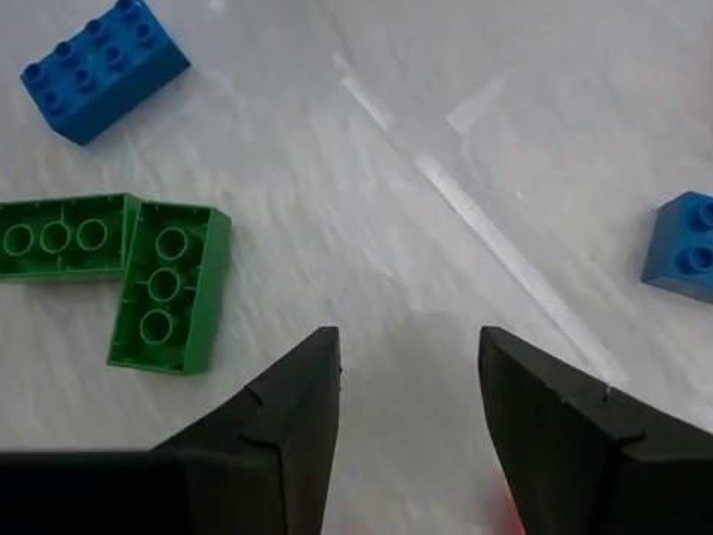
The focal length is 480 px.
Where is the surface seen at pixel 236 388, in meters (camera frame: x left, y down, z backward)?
(0.050, 0.050, -0.201)

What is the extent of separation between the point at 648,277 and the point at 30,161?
0.276 metres

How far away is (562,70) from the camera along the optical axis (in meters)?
0.205

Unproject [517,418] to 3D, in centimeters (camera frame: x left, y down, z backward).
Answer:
(-2.9, 2.7, -8.5)

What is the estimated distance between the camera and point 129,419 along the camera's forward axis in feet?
0.669

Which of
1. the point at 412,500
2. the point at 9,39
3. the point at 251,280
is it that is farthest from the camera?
the point at 9,39

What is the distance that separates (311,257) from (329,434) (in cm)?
12.3

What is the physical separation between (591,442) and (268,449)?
0.138 ft

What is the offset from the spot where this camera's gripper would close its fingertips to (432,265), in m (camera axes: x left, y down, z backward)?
(-0.020, -0.019, -0.090)

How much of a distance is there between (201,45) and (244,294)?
12.2 cm

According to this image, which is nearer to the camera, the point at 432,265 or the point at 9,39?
the point at 432,265

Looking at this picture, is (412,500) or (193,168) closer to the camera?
(412,500)

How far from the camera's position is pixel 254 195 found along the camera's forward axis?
0.699 ft

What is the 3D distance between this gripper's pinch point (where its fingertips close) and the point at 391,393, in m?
0.090

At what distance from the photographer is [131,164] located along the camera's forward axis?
223 millimetres

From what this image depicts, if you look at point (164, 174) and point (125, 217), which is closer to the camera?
point (125, 217)

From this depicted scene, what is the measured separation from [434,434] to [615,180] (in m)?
0.126

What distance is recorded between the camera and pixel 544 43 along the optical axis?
208 mm

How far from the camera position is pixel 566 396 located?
0.233 ft

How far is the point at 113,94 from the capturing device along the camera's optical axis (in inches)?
8.39

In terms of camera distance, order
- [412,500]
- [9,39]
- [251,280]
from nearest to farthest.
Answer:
[412,500] < [251,280] < [9,39]

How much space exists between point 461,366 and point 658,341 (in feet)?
0.250

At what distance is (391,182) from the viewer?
207mm

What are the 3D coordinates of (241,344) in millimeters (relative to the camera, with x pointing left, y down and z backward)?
(48, 32, -203)

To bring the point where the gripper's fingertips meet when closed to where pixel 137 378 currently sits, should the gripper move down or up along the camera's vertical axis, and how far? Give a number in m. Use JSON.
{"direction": "down", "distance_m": 0.029}

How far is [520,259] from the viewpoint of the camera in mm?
195

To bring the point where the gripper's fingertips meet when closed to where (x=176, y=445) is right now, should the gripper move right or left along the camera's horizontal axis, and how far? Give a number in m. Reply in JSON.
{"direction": "left", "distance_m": 0.034}
